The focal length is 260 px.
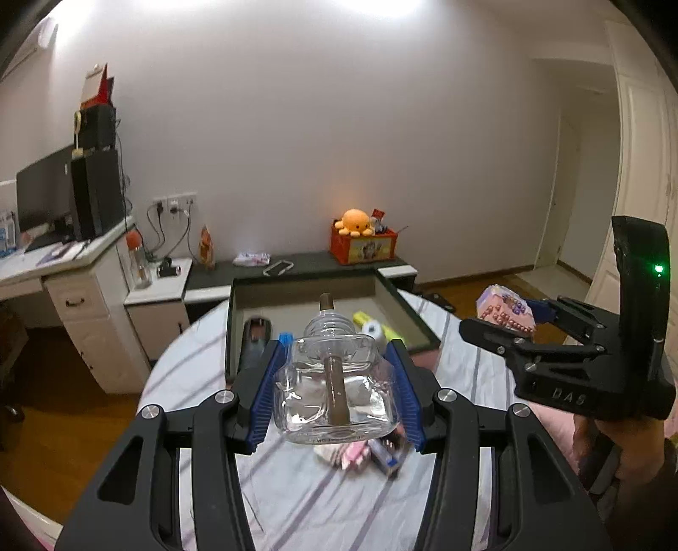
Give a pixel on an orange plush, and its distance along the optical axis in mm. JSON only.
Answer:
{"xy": [356, 223], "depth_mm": 1284}

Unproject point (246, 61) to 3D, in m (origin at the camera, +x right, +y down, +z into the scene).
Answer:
(-0.415, -1.044, 0.878)

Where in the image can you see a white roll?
[375, 330]

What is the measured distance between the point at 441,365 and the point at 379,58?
1.543m

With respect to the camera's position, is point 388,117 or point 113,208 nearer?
point 113,208

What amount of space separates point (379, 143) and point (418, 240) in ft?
2.366

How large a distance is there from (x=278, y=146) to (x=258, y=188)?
233 millimetres

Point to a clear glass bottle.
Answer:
(334, 389)

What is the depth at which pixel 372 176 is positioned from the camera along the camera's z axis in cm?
140.3

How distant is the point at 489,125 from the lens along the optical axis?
1.480 m

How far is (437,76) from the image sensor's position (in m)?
1.195

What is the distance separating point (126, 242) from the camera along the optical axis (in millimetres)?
880

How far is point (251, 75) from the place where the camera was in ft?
3.045

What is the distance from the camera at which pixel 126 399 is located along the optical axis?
0.860 metres

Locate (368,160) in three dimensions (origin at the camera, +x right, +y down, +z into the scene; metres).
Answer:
(0.196, -0.661, 1.346)

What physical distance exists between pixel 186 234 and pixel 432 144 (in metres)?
1.539

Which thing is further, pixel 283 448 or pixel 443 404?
pixel 283 448

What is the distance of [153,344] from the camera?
3.252 ft

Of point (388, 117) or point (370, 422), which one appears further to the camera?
point (388, 117)

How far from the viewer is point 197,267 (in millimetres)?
1232
